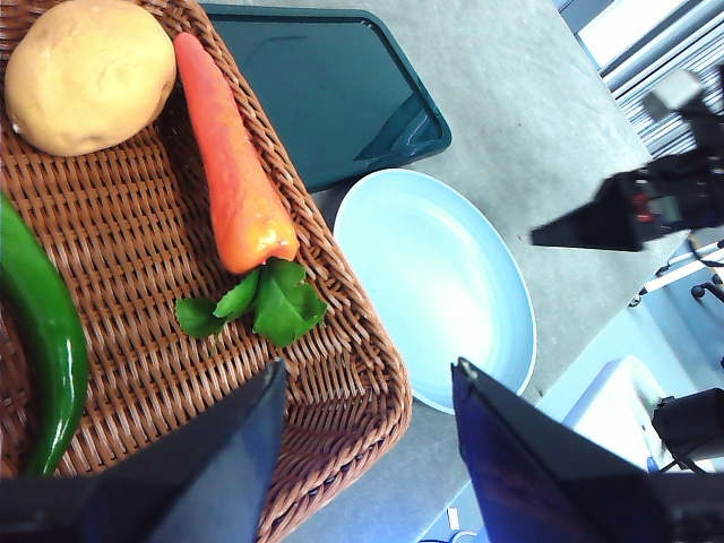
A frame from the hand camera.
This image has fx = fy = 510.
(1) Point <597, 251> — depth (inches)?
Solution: 24.0
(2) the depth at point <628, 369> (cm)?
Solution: 53.6
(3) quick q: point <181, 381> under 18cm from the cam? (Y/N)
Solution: N
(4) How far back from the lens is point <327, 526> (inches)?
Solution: 11.1
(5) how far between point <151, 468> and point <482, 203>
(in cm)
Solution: 47.3
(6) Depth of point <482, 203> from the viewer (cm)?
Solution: 50.9
